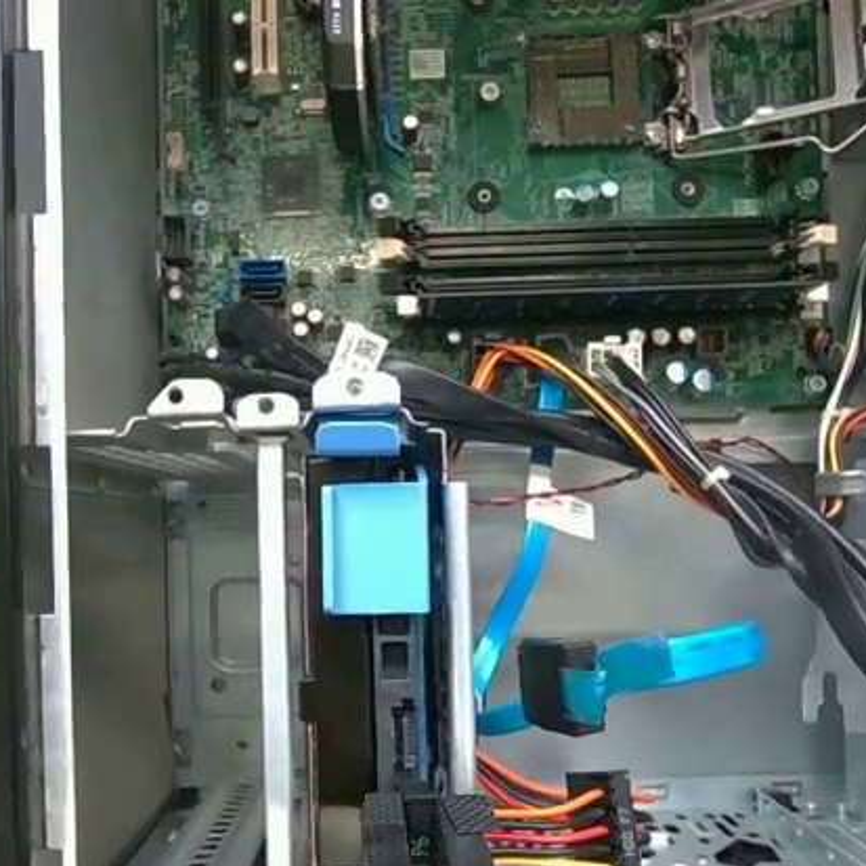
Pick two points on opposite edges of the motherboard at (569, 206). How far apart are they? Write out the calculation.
True span ≈ 24.3 cm
Edges: (164, 206), (825, 206)
Apparent span = 825 - 164 = 661 px
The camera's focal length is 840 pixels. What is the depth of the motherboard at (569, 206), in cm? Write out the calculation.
Depth = focal length * true span / apparent span = 840 * 24.3 / 661 = 30.9 cm
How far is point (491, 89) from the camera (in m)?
0.305
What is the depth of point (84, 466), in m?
0.230
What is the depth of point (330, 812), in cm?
16.9
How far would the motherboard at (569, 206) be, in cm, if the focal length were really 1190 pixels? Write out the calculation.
Depth = focal length * true span / apparent span = 1190 * 24.3 / 661 = 43.7 cm
